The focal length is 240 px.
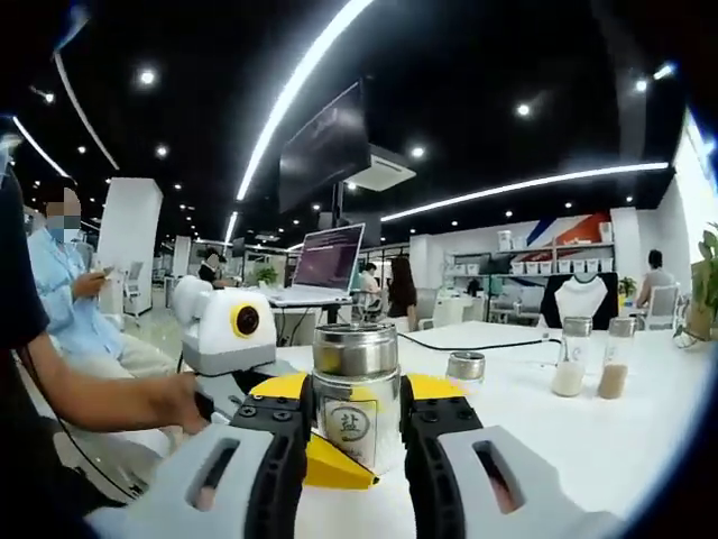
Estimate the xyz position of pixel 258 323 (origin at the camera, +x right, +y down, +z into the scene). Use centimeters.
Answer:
(-7.7, 4.3, 17.1)

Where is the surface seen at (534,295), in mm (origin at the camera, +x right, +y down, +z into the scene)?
(3173, 477, 3358)

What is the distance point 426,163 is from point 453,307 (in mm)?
2271

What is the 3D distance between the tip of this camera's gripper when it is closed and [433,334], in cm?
72.8

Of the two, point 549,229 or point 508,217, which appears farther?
point 508,217

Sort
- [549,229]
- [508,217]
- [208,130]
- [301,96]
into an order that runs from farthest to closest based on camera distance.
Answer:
[508,217] → [549,229] → [208,130] → [301,96]

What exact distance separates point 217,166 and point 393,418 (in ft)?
14.431

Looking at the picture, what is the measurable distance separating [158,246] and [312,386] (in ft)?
21.684

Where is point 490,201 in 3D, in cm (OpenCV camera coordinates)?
(290.6, -147.4, 442.7)

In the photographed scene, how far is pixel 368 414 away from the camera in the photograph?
3.76 inches

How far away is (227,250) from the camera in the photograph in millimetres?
5224

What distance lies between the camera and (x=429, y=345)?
630 millimetres

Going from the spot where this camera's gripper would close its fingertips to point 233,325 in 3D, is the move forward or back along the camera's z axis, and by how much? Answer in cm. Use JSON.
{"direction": "forward", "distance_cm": 2.3}

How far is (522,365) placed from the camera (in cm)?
38.9

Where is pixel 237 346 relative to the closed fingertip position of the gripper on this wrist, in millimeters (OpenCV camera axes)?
(-100, 2, 25)

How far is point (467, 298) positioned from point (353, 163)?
360.5 centimetres

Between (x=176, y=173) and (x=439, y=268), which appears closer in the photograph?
(x=176, y=173)

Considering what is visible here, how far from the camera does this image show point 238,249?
3957 mm

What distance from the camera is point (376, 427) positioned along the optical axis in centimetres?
9.4

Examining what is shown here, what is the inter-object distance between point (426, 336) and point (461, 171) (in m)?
3.611

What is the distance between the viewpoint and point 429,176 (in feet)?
12.359

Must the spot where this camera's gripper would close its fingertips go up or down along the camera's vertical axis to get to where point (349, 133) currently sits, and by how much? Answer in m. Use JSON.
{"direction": "up", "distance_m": 0.477}

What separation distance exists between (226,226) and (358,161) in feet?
19.027

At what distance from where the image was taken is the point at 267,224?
17.075 ft

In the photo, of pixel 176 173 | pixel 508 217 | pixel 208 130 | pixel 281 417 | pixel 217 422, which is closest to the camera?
pixel 281 417

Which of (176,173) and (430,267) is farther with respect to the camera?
(430,267)

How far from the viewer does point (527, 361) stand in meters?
0.412
